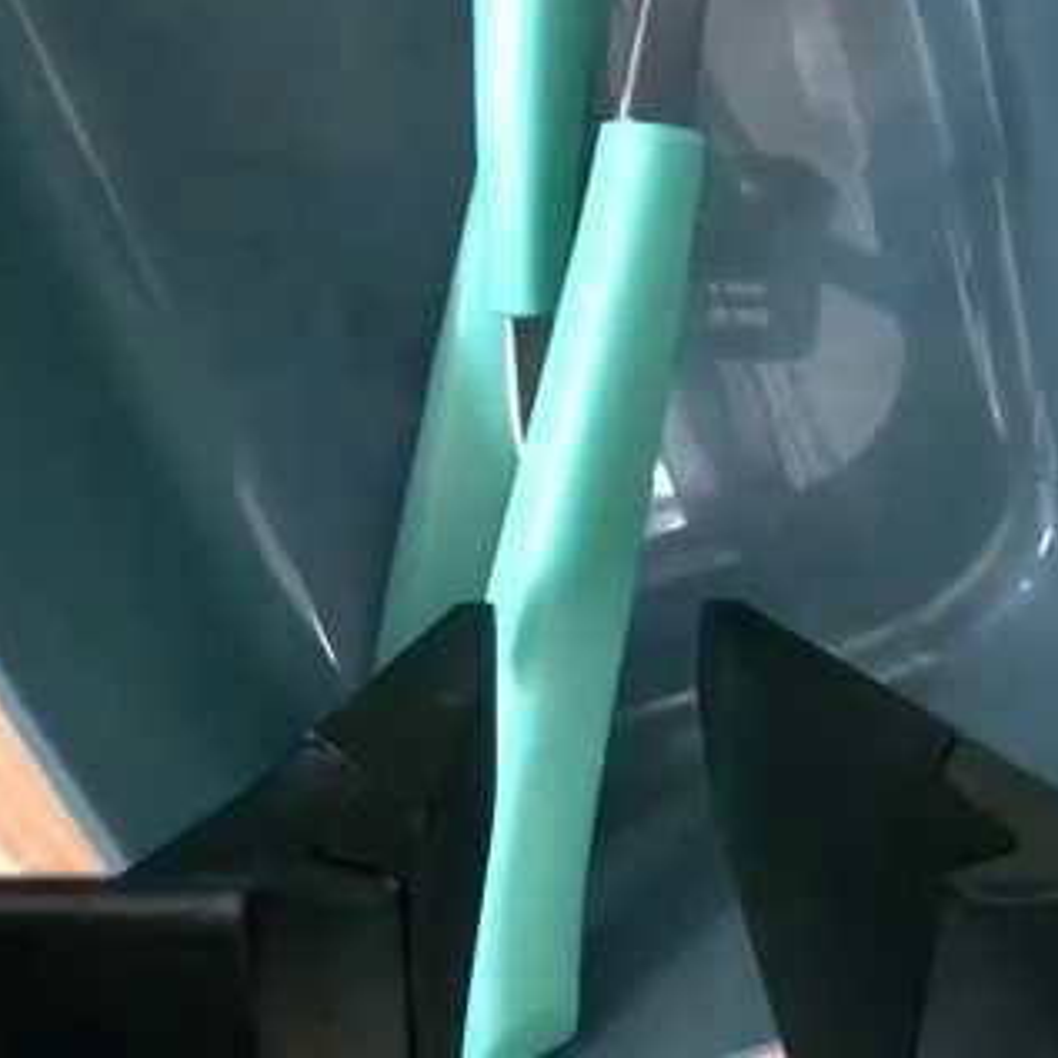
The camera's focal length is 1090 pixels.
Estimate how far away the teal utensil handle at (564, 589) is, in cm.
11.6
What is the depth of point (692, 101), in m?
0.12
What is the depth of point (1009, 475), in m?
0.15
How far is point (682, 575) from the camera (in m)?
0.15
